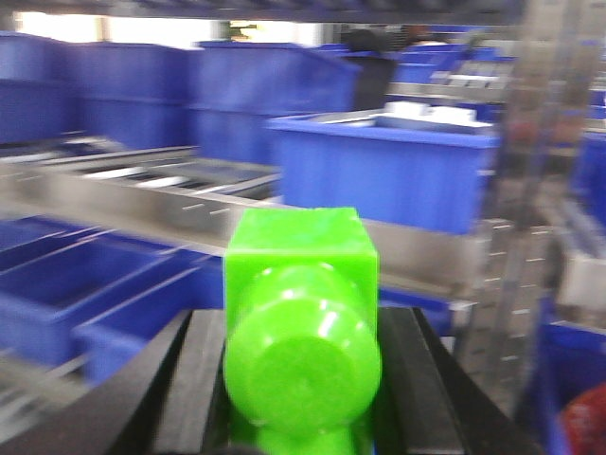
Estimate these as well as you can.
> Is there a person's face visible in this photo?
No, there is no face in view.
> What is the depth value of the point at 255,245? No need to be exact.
About 102 mm
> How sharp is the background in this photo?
Blurry and out of focus
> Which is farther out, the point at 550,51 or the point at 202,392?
The point at 550,51
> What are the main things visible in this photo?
A bright green object, dark gripper fingers, blue bins, metal racks
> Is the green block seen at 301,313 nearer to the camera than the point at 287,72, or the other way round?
The green block seen at 301,313
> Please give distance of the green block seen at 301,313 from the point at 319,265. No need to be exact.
About 14 mm
